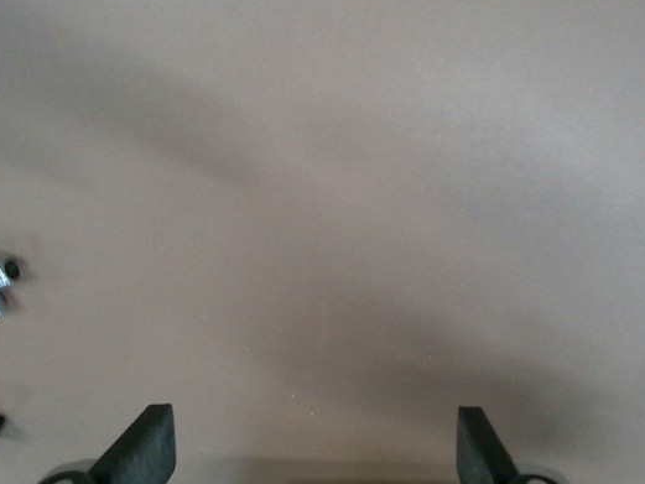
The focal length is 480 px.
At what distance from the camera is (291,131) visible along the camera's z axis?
0.306 metres

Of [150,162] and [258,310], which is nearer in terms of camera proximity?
[150,162]

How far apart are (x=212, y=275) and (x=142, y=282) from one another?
4.9 centimetres

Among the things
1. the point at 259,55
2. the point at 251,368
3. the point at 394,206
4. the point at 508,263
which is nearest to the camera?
the point at 259,55

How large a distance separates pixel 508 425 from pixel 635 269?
0.175 metres

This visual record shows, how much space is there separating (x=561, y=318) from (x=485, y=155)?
158 mm

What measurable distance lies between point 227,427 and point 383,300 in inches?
6.84

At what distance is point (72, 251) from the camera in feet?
1.087

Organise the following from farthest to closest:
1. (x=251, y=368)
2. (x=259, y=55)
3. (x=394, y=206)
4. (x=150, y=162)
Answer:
(x=251, y=368) > (x=394, y=206) > (x=150, y=162) > (x=259, y=55)

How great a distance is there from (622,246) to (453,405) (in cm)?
18.8

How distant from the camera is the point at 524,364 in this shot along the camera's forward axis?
1.295 ft

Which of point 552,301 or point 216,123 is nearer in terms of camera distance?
point 216,123

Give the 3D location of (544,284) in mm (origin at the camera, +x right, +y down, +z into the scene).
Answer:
(172, 33, 363)

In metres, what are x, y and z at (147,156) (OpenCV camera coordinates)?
(-0.109, -0.054, 0.308)

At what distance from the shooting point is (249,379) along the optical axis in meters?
0.383

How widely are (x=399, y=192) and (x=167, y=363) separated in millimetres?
218

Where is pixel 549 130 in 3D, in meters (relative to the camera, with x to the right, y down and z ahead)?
(0.152, -0.075, 0.314)

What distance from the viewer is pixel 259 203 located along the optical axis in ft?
1.064

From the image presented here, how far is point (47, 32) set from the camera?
27.7 cm

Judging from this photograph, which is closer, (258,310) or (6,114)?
(6,114)

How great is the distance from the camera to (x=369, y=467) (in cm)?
43.3

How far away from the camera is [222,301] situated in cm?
35.3

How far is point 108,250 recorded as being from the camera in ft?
1.090
